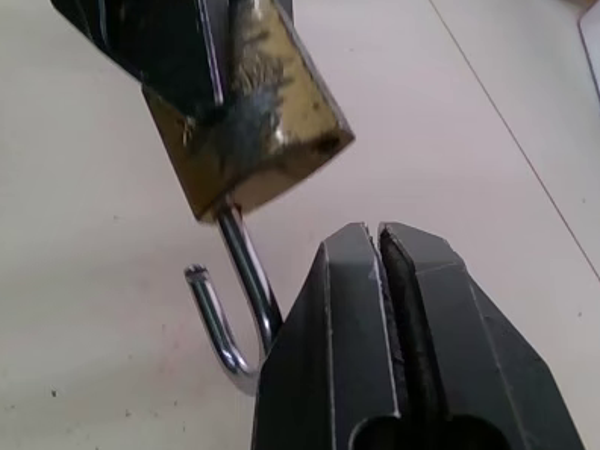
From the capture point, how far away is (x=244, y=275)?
0.087m

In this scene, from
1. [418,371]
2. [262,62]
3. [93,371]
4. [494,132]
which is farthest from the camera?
[494,132]

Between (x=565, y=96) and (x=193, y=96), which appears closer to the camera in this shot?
(x=193, y=96)

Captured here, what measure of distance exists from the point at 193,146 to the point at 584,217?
0.232 m

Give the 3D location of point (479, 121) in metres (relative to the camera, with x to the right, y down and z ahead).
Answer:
(0.084, -0.048, 0.279)

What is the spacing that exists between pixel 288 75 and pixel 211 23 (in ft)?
0.041

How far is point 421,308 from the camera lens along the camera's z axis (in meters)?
0.070

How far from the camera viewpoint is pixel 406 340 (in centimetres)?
6.9

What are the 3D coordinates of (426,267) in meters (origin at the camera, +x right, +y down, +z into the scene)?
(0.017, 0.006, 0.078)

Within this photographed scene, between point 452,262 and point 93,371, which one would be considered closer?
point 452,262

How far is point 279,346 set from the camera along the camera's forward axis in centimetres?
6.8

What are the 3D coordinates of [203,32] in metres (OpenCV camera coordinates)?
(-0.013, -0.026, 0.081)

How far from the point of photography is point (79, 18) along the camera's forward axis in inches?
3.33

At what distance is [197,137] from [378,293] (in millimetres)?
34

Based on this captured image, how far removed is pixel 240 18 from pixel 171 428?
0.359ft

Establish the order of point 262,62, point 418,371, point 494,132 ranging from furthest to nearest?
point 494,132
point 262,62
point 418,371

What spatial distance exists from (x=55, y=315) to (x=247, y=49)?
0.106 m

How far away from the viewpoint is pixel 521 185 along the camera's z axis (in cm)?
26.5

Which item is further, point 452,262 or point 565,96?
point 565,96

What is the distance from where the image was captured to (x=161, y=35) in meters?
0.083

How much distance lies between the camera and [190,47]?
0.082 metres

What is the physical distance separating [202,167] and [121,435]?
0.093m

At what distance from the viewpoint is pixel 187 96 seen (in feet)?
0.274
